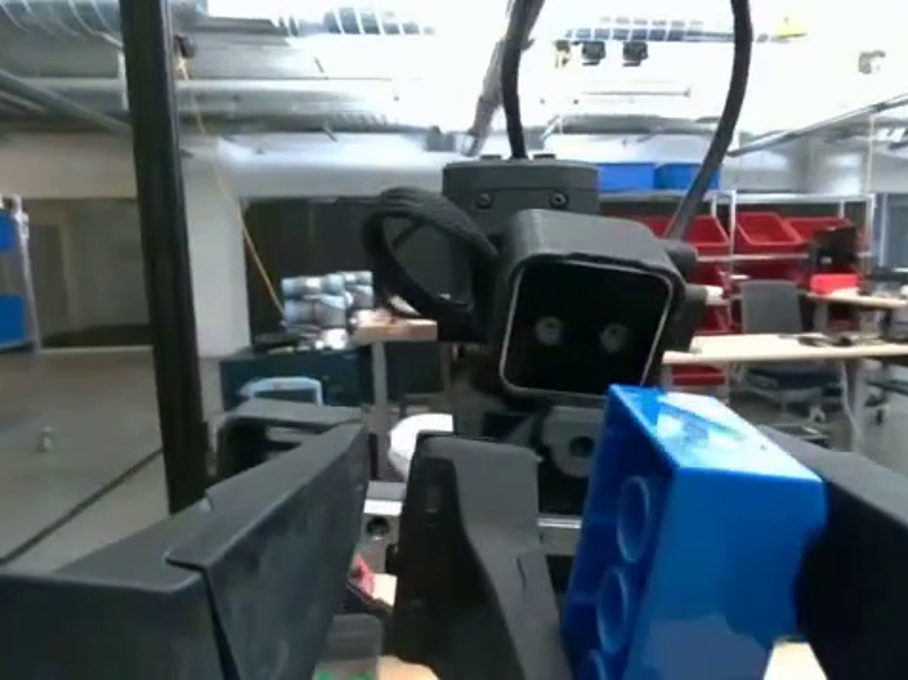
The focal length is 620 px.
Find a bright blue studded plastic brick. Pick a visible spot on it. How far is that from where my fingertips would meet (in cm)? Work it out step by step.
Where the fingertips would meet: pixel (561, 449), depth: about 10.9 cm
Bright blue studded plastic brick: pixel (707, 506), depth: about 7.7 cm
Forward = object depth - fingertip depth = 7.7 - 10.9 = -3.2 cm
Right of the fingertips: about 1.5 cm
Down from the fingertips: about 0.2 cm
Total distance = sqrt(forward^2 + right^2 + down^2) = sqrt((-3.2)^2 + 1.5^2 + 0.2^2) = 3.5 cm
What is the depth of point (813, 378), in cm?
406.6
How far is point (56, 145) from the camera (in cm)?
484.5
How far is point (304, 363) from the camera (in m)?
2.69
